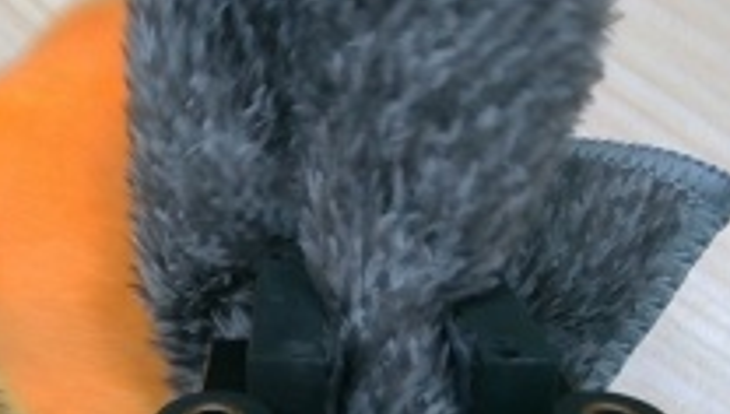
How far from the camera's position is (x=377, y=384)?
0.082m

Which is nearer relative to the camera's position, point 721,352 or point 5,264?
point 5,264

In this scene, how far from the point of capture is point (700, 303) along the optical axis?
0.757 ft

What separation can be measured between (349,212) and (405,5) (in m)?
0.023

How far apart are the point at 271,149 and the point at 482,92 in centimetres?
2.5

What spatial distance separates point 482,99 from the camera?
0.086 m

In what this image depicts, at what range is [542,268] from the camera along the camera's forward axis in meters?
0.117

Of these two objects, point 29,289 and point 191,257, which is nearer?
point 191,257

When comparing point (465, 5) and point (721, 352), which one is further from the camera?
point (721, 352)

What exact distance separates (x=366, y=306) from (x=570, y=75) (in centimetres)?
3.5

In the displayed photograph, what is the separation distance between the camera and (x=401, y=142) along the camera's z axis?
8.6cm

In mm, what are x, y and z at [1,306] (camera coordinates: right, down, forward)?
(-63, 17, 126)

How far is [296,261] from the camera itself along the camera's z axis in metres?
0.096

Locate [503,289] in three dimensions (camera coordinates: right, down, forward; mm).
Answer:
(16, 10, 93)

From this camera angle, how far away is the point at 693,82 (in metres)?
0.265

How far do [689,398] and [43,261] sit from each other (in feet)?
0.583

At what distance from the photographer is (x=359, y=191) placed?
0.087 m

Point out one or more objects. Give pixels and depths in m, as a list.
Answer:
- orange plush [19, 233]: 0.125 m
